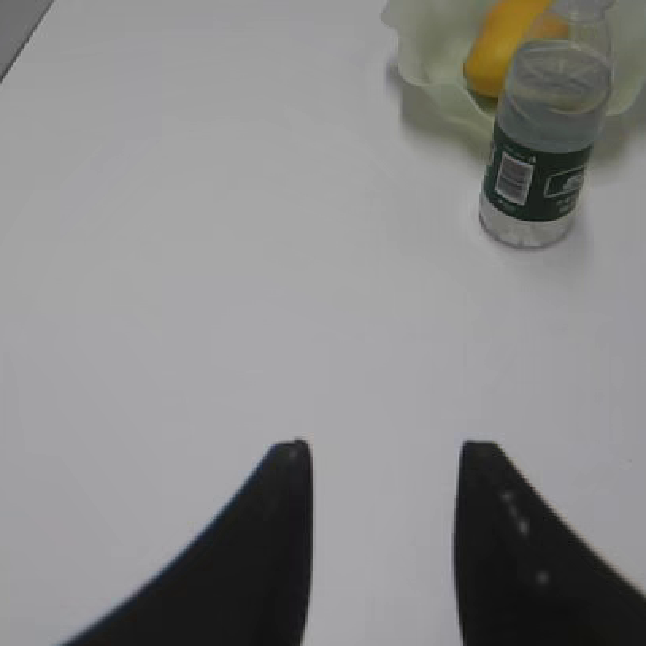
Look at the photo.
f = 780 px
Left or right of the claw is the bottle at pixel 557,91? Right.
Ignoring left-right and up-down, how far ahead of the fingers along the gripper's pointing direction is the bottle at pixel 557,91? About 319 mm.
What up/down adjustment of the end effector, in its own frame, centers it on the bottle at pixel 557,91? Up by 25 mm.
